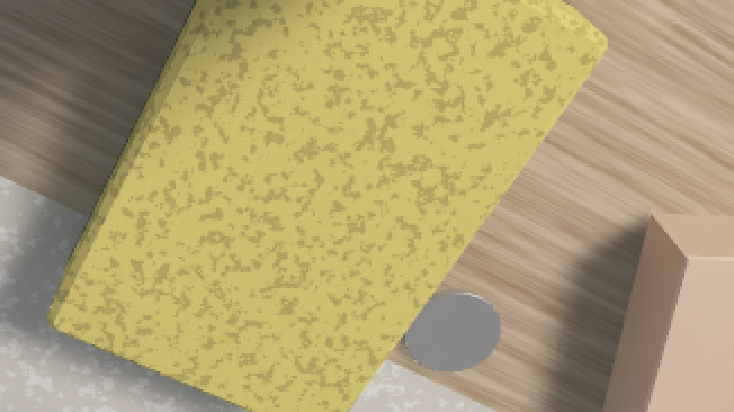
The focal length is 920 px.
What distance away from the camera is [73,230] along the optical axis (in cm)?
22.3

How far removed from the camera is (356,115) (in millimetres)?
186

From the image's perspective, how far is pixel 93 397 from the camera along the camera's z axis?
24.7cm

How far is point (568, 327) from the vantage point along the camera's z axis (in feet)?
0.819

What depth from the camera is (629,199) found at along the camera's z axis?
0.767ft

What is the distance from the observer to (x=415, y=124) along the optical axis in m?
0.188

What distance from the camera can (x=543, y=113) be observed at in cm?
19.0

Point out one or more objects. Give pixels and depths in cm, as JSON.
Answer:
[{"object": "sponge", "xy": [311, 163], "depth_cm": 19.0}, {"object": "block", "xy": [714, 379], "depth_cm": 23.3}, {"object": "coin", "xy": [453, 332], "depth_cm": 24.5}]

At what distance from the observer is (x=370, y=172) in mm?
192
